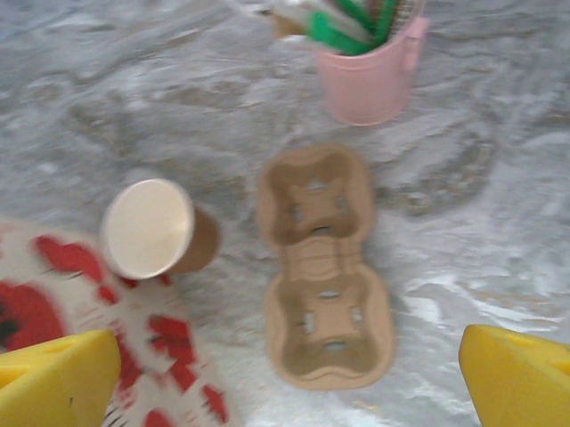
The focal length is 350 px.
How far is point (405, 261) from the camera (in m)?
0.33
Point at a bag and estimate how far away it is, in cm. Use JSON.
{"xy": [44, 298], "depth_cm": 21.8}
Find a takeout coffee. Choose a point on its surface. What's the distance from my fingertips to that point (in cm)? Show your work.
Where the fingertips would meet: at (290, 345), depth: about 9.3 cm
Takeout coffee: at (153, 229), depth: about 36.1 cm
Ahead = object depth - fingertip depth = 36.1 - 9.3 = 26.8 cm
Right of the fingertips: about -13.9 cm
Down from the fingertips: about -1.9 cm
Distance = sqrt(ahead^2 + right^2 + down^2) = sqrt(26.8^2 + (-13.9)^2 + (-1.9)^2) = 30.2 cm
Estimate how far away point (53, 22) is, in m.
0.55
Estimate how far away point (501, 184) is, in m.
0.32
